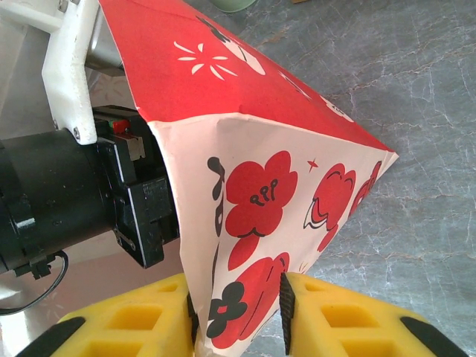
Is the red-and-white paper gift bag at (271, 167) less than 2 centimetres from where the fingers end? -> no
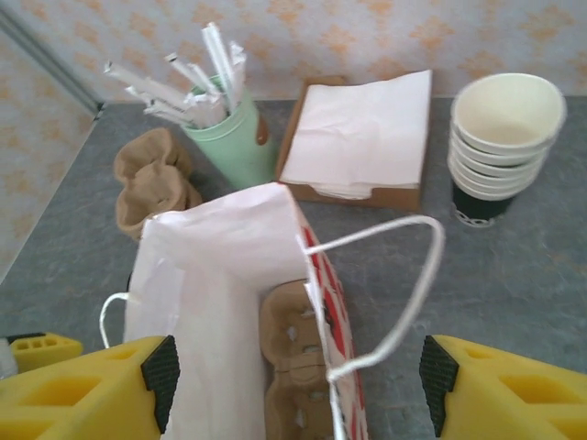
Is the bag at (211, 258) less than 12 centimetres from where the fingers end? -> no
